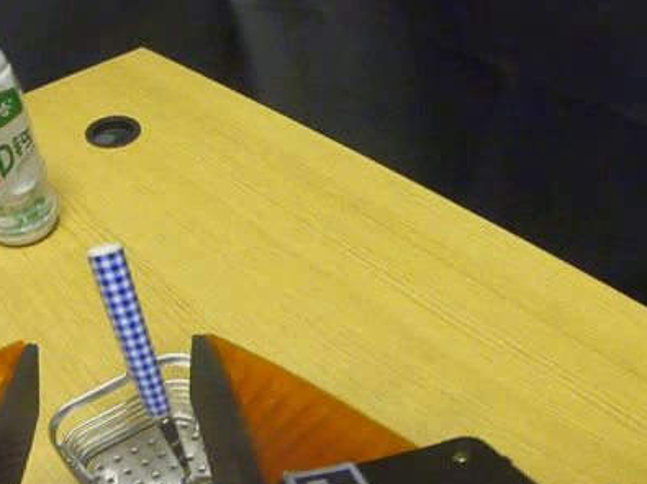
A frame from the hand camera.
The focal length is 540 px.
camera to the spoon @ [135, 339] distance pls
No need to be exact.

7 in

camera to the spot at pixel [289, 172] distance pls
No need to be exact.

18 in

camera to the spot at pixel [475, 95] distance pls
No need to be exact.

30 in

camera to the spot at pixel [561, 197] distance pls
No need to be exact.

31 in

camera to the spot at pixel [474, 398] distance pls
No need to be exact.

12 in

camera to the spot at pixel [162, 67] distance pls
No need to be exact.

22 in

